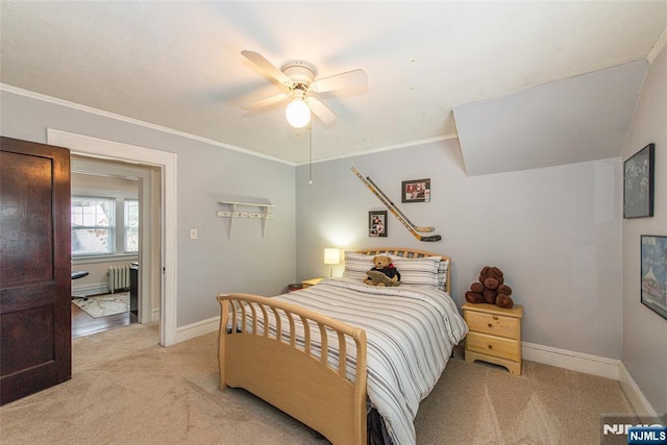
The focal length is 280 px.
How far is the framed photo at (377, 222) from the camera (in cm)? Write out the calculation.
Endpoints: (377, 210), (377, 237)
True span ~ 37.3 cm
Span in the image = 237 - 210 = 27 px
Distance from the camera = focal length * true span / span in the image = 280 * 37.3 / 27 = 386.8 cm
